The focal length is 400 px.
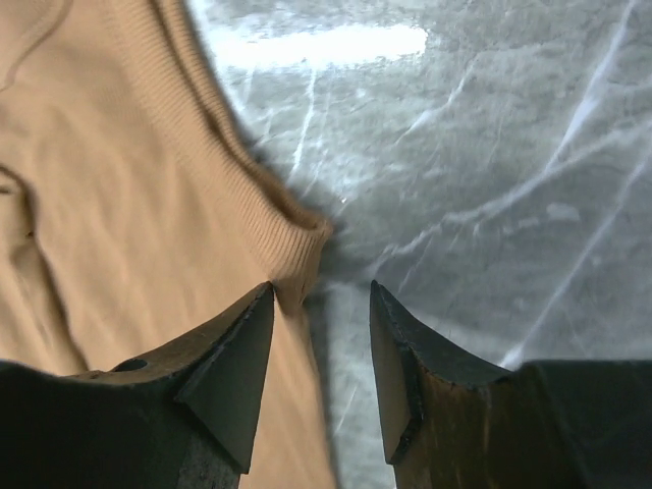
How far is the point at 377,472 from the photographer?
0.197 m

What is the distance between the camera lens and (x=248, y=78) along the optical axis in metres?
0.138

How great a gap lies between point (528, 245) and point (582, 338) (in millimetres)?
38

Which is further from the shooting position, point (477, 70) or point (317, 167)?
point (317, 167)

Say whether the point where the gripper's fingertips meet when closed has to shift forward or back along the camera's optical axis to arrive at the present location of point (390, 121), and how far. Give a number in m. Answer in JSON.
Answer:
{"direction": "back", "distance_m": 0.023}

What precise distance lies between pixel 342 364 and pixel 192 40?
0.140 m

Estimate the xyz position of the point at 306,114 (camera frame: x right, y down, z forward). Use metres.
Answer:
(-0.009, -0.043, 0.135)

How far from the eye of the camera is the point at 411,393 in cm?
6.8

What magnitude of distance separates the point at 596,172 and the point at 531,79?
0.032 m

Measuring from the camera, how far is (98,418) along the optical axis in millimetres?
47

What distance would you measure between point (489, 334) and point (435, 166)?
64mm

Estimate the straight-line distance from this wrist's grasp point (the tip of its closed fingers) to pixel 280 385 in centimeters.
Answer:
7.0

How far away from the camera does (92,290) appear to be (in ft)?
0.739

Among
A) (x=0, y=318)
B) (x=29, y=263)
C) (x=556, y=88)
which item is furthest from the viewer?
(x=0, y=318)

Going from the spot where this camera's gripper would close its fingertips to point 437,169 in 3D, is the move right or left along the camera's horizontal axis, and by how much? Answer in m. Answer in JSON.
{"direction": "right", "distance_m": 0.038}

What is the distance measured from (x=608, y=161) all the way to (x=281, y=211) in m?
0.102

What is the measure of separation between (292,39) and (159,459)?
0.119m

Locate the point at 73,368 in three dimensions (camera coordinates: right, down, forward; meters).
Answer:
(-0.169, 0.082, 0.257)

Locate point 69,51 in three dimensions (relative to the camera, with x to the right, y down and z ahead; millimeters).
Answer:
(-109, -78, 163)

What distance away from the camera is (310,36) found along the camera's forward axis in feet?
0.409

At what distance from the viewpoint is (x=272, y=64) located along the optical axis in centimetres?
13.3

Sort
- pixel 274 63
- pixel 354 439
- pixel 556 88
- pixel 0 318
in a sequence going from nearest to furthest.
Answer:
pixel 556 88 → pixel 274 63 → pixel 354 439 → pixel 0 318

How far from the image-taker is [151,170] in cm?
17.1

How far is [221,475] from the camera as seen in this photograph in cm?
8.5

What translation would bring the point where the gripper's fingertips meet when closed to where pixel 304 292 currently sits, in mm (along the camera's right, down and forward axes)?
(-7, 2, 10)

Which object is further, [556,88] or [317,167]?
[317,167]

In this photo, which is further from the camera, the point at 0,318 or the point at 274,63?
the point at 0,318
